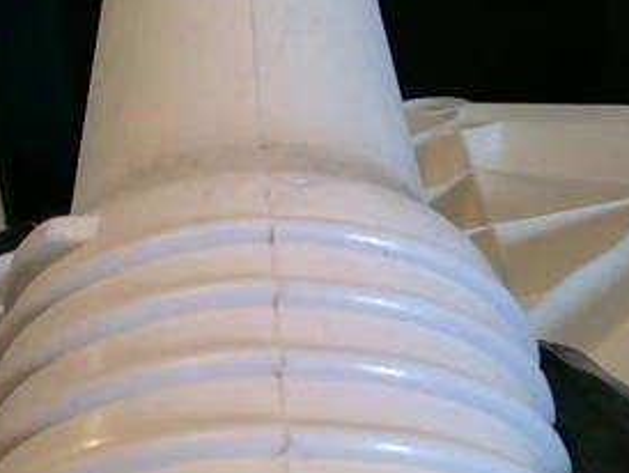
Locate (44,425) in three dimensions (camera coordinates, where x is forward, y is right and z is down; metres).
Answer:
(0.058, -0.018, 0.012)

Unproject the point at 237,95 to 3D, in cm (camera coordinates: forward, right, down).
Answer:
(7.8, -0.7, -1.2)

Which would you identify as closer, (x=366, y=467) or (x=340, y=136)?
(x=366, y=467)

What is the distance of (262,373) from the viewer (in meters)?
0.058

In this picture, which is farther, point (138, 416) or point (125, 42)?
point (125, 42)

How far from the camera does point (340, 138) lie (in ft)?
0.257

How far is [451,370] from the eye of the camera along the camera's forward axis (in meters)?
0.063

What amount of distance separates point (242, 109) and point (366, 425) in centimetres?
3.0

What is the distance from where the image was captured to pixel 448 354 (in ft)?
0.215

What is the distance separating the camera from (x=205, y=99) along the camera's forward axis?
77 mm

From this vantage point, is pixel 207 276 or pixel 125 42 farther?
pixel 125 42

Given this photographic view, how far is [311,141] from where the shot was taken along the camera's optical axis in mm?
77

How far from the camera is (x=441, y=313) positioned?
0.066 m

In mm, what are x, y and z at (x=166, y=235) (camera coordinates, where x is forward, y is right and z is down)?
(63, -10, 0)

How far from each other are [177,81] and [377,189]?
20mm

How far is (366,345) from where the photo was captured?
0.062m

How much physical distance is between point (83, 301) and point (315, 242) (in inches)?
0.65

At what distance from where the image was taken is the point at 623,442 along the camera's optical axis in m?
0.073
